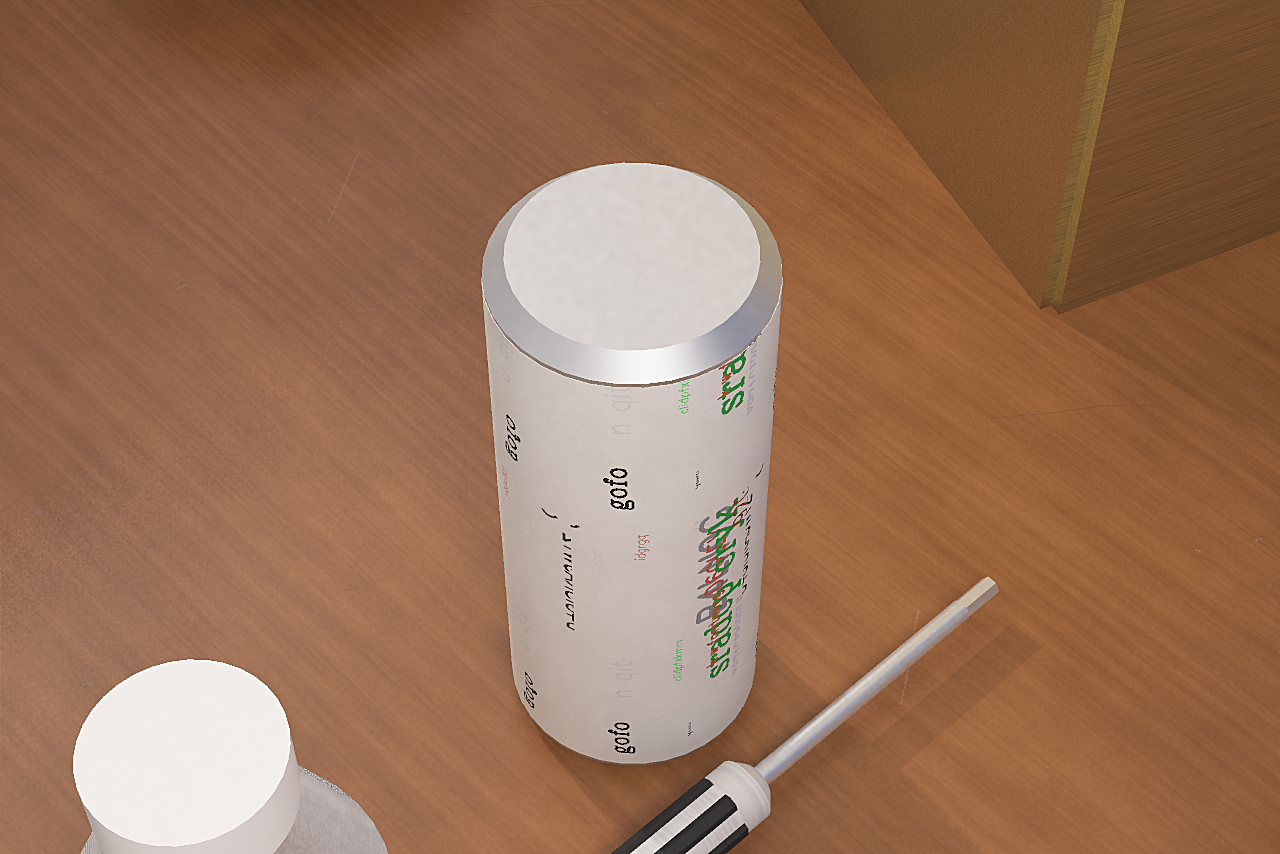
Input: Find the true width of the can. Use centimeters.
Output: approx. 5.1 centimeters
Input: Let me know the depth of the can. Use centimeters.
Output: approx. 40.5 centimeters
